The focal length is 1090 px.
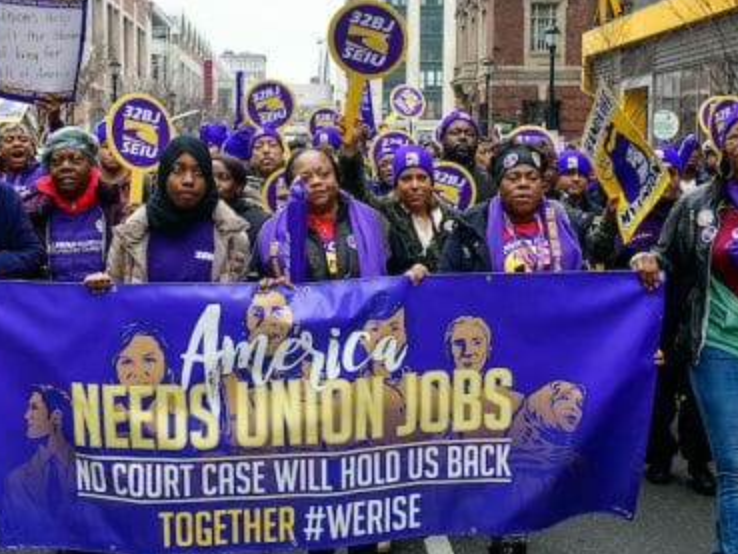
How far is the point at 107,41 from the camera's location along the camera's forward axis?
67704 mm

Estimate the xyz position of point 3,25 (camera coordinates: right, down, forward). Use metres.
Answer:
(-3.07, -2.11, 8.86)

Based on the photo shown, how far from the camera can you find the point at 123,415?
435cm

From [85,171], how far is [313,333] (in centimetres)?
195

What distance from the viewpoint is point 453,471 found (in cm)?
457

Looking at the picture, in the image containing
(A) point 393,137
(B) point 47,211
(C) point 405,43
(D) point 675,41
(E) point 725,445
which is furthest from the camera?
(D) point 675,41

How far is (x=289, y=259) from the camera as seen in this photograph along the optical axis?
4.64 m

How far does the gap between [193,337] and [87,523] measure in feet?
2.83

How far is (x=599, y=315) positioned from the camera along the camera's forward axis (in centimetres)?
469

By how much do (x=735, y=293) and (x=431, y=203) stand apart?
2.44 metres

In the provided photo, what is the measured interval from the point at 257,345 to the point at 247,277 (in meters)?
0.42

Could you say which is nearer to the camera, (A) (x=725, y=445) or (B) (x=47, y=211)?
(A) (x=725, y=445)

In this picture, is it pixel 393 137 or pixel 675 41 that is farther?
pixel 675 41

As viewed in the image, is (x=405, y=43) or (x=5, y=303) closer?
(x=5, y=303)

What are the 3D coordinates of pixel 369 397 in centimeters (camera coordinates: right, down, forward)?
(0, 49, 448)

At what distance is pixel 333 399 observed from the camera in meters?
4.45

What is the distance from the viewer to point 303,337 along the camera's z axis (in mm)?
4440

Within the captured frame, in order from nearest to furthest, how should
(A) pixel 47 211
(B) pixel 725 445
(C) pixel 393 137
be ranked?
(B) pixel 725 445 → (A) pixel 47 211 → (C) pixel 393 137

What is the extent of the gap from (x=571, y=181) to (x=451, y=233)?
13.2 ft

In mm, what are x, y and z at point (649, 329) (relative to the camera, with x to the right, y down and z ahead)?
(1179, 216, 4720)

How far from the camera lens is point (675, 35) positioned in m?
33.8

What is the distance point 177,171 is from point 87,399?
3.28 feet

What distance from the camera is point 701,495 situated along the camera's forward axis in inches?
251
